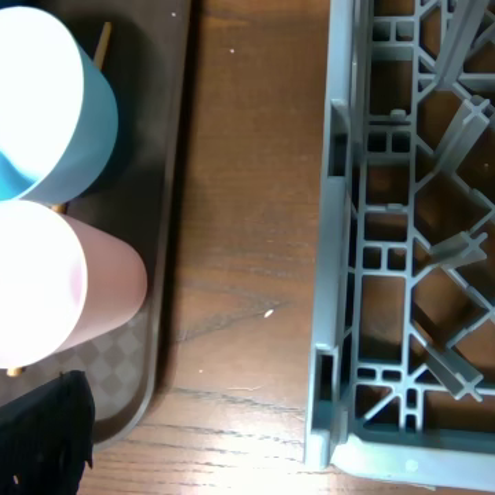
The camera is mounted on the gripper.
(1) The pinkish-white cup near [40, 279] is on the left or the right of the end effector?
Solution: Left
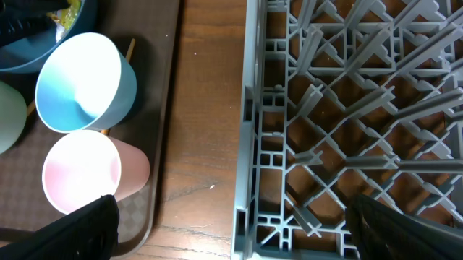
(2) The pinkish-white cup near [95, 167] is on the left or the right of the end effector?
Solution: Left
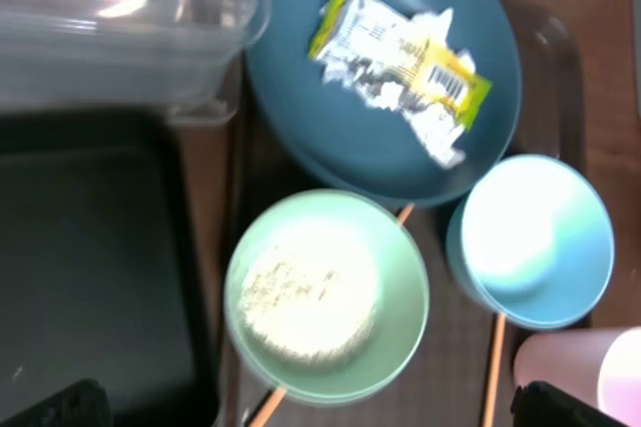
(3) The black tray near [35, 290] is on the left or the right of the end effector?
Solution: Left
